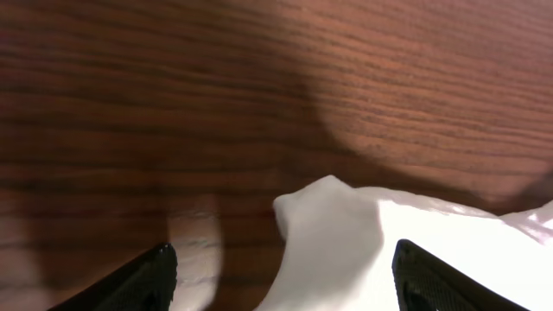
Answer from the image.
- the white fabric at <344, 224> from gripper fingertips: 46 mm.
